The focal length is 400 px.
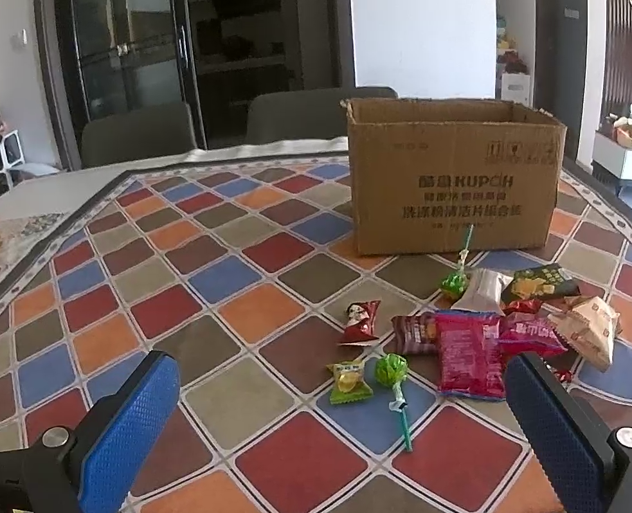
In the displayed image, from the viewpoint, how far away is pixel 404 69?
143.1 centimetres

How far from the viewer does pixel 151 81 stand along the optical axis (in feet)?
5.41

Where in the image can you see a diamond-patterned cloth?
[242, 293]

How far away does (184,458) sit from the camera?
0.796ft

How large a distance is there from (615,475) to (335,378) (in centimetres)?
24.8

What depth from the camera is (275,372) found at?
309 mm

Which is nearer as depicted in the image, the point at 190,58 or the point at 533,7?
the point at 190,58

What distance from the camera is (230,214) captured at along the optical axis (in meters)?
0.57

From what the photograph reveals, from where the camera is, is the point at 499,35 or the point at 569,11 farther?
the point at 499,35

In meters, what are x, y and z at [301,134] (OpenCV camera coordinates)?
(-0.035, -0.284, 0.890)

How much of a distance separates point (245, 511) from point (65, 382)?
0.719 feet

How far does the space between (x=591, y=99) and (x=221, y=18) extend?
10.464 ft

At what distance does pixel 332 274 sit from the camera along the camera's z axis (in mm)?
419

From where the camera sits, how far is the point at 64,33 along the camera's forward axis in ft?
4.84

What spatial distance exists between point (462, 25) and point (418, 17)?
0.603 feet

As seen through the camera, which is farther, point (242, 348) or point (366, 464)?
point (242, 348)

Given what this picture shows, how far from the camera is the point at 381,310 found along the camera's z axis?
14.23 inches

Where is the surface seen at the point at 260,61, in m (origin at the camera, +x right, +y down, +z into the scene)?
(-0.527, -1.750, 3.238)
